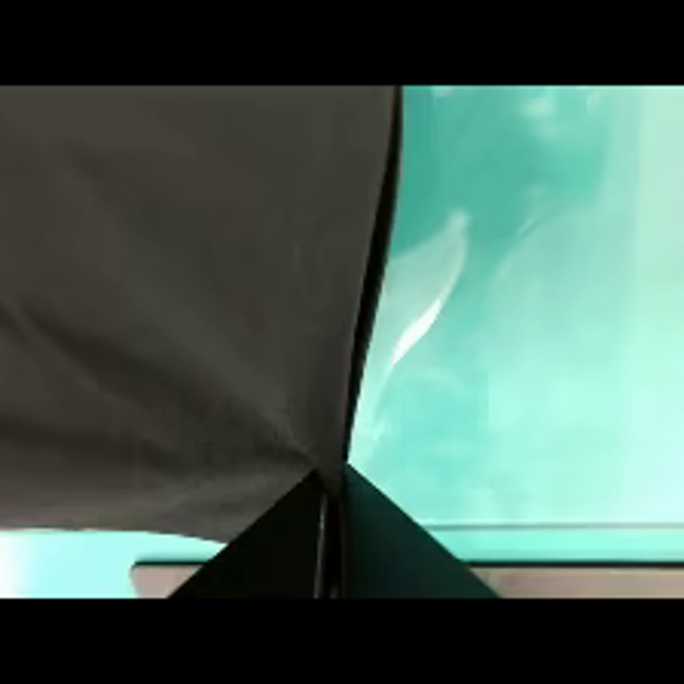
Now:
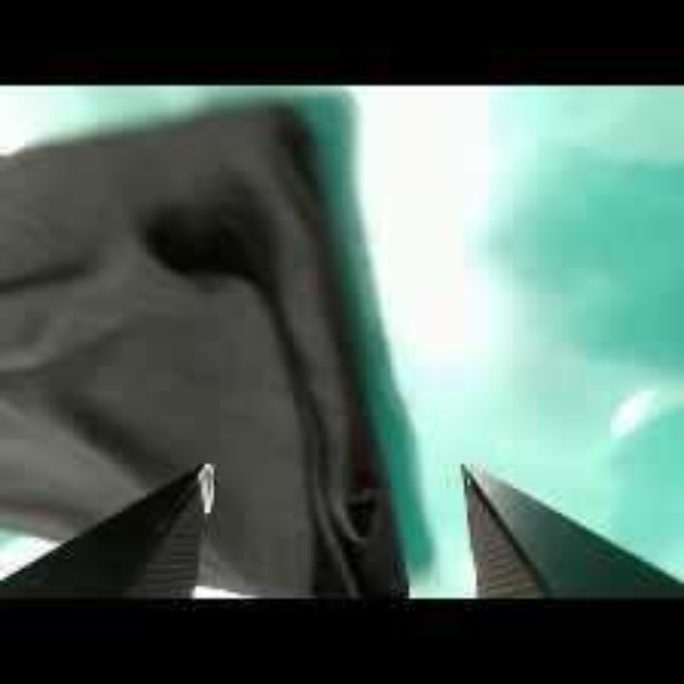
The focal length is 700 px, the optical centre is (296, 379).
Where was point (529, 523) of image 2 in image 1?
on the gripper
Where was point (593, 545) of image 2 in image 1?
on the gripper
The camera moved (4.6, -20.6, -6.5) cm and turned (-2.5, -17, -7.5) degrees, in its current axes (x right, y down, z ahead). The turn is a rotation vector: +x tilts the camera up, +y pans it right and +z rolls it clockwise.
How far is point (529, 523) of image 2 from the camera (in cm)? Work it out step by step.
In image 1: it moves with the camera, so can't triangulate
Depth by eye ≈ 12.8 cm
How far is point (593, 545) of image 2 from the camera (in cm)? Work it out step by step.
In image 1: it moves with the camera, so can't triangulate
Depth by eye ≈ 11.7 cm
